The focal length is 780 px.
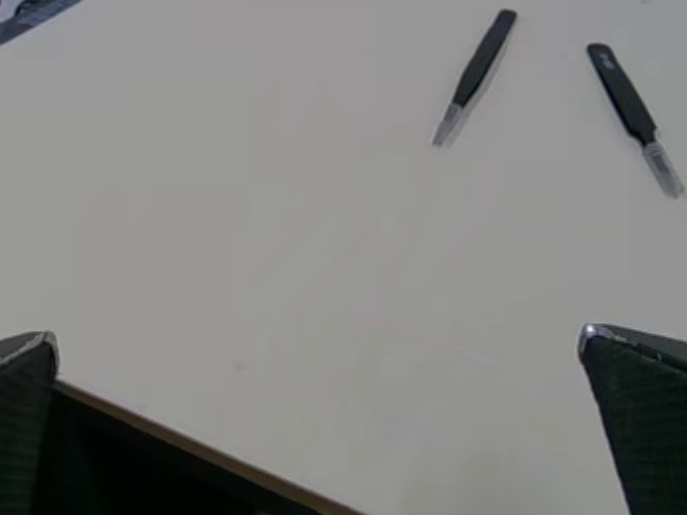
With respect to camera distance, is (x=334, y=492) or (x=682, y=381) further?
(x=334, y=492)

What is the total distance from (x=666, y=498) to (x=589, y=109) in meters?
0.224

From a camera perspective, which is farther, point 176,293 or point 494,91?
point 494,91

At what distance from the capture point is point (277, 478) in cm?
16.5

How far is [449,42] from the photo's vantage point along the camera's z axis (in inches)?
13.27

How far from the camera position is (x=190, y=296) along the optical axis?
0.210 meters

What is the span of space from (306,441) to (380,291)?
54 millimetres

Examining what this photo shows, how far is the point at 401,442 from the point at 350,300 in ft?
0.161

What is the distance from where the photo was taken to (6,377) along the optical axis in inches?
3.17

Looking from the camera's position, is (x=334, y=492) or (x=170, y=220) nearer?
(x=334, y=492)

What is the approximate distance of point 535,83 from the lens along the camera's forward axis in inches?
12.05

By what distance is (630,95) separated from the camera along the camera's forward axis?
29.2cm

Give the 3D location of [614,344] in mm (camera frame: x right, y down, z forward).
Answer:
(33, 11, 99)

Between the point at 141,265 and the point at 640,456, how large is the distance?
16.0cm

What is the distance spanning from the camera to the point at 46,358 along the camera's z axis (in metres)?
0.096

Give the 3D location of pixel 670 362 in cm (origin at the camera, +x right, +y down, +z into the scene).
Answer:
(3.5, 1.1, 8.7)

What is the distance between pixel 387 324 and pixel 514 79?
14.6cm

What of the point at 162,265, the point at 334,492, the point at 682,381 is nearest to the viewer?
the point at 682,381

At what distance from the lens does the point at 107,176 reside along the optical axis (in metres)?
0.258

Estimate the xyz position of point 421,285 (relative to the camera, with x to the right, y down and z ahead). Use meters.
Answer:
(0.021, 0.008, 0.214)

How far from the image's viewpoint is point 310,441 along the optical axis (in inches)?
6.76

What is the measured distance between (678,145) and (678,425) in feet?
0.684

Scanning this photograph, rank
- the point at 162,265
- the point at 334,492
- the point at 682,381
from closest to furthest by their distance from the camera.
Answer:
the point at 682,381 → the point at 334,492 → the point at 162,265
